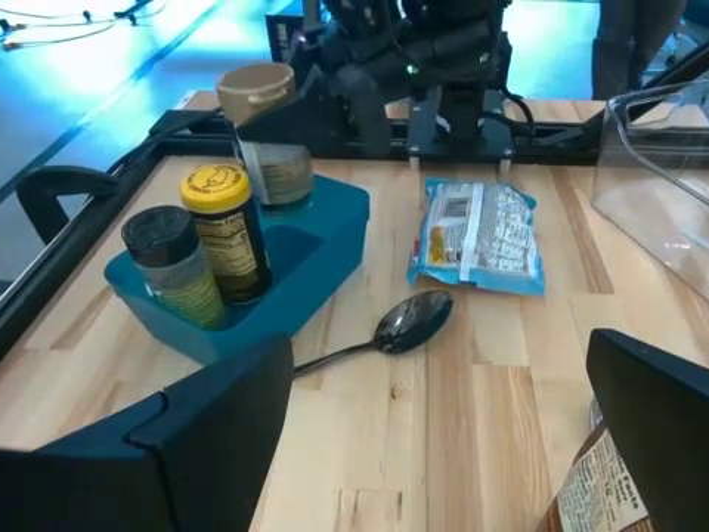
The approach-axis offset between the TCP and the beef flavor ramen packet at (x=476, y=244) is 12 inches.
The approach-axis offset between the TCP and the dark-lidded jar at (x=160, y=235) is 8 inches.
The approach-axis offset between the TCP and the metal spoon at (x=417, y=316) is 9 inches.
To center on the beef flavor ramen packet at (x=476, y=244), the arm must translate right.
The off-center distance of the dark-lidded jar at (x=160, y=235) from the gripper centerline is 7 inches to the left.
